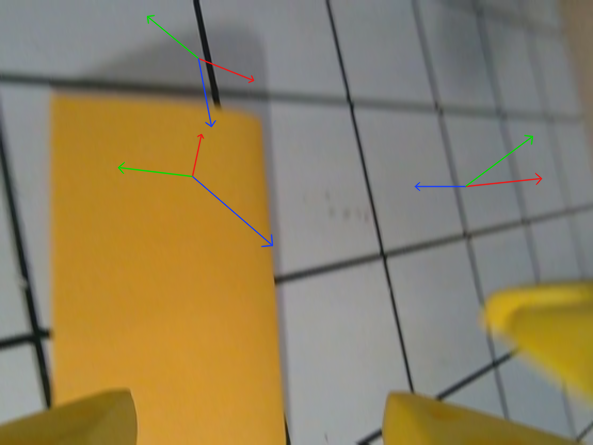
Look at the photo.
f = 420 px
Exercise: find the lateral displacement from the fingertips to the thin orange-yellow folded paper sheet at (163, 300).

Centering the tool tip on the thin orange-yellow folded paper sheet at (163, 300) calls for a sideways translation of 1.6 in to the left.

